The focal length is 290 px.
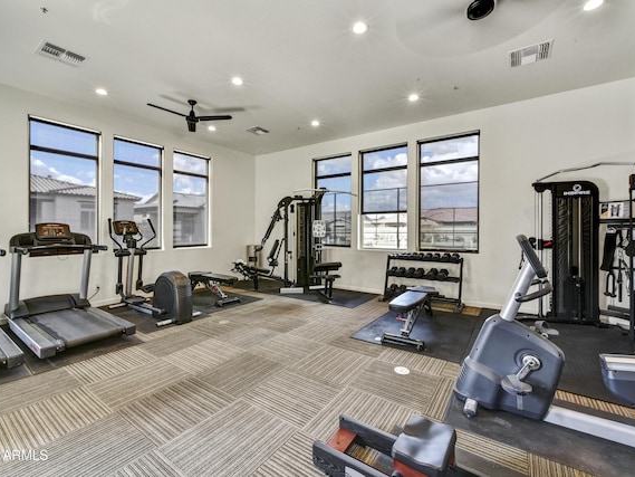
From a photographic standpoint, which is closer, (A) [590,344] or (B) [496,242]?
(A) [590,344]

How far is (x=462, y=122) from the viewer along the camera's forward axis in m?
5.17

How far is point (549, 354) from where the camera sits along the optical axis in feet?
6.41

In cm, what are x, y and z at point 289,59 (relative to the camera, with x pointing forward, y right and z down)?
(363, -34, -220)

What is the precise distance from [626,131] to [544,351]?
158 inches

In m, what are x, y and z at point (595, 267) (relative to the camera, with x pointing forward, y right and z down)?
(3.92, 3.80, 0.39)

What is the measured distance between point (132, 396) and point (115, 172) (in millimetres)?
4555

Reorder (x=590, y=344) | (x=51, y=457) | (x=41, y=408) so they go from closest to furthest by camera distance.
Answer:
1. (x=51, y=457)
2. (x=41, y=408)
3. (x=590, y=344)

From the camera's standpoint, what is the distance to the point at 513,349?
2085 millimetres

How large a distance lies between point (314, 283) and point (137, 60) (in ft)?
15.1

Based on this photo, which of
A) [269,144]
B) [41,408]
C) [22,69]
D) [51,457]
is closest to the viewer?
[51,457]

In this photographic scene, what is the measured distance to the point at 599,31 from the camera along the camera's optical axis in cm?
299

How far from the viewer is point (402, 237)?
5937 mm

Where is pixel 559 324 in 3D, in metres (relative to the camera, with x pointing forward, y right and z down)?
(4.02, 3.39, 1.20)

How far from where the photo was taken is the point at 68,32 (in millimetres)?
3179

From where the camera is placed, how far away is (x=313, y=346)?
135 inches

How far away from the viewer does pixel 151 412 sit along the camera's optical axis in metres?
2.23

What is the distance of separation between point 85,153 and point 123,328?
3.44 m

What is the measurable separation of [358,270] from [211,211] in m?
3.74

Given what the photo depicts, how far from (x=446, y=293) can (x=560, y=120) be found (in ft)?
10.6

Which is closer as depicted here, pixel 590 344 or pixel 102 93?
pixel 590 344

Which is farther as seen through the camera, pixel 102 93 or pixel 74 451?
pixel 102 93

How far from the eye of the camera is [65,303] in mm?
4308
